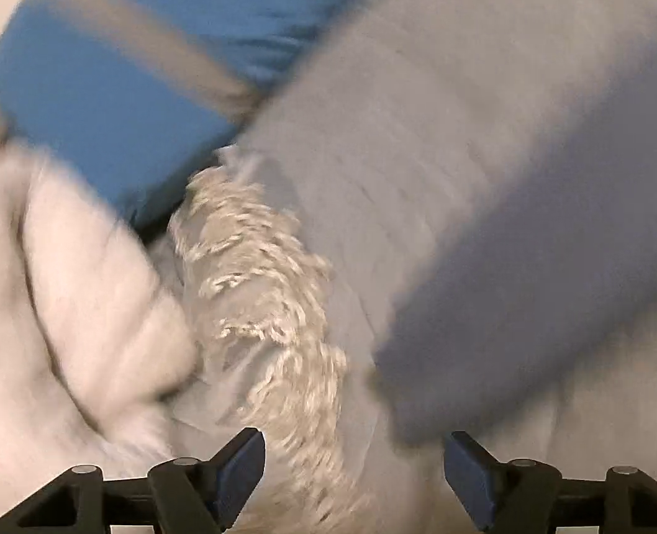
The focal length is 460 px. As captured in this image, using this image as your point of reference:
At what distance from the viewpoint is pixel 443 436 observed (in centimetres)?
18.4

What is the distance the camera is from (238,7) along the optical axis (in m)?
0.413

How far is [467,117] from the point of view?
0.869 ft

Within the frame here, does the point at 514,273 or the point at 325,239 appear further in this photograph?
the point at 325,239

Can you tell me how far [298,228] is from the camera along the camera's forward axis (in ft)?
1.140

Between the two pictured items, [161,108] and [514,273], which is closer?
[514,273]

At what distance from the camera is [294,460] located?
8.90 inches

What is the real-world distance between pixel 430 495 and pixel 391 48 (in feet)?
1.141

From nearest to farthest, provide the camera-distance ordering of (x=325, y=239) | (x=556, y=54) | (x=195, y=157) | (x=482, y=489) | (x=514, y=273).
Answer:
(x=482, y=489) < (x=514, y=273) < (x=556, y=54) < (x=325, y=239) < (x=195, y=157)

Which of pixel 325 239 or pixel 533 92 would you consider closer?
pixel 533 92

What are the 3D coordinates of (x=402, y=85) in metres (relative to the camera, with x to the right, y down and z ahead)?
(0.054, -0.140, 0.333)

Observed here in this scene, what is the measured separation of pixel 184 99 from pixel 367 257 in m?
0.292

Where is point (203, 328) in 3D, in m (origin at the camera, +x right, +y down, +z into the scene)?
(-0.094, 0.044, 0.337)

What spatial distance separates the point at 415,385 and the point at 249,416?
0.113 metres

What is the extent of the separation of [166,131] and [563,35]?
1.229 feet

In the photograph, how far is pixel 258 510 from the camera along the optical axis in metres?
0.226

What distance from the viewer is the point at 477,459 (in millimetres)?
107

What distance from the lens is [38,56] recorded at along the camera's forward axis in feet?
1.288

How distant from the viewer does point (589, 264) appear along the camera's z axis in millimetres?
160

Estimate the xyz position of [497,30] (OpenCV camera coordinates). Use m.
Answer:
(0.113, -0.170, 0.280)

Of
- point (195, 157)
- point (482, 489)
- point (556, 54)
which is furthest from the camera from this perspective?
point (195, 157)

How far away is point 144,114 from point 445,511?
1.443 ft

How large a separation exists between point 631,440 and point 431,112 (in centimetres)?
23.5
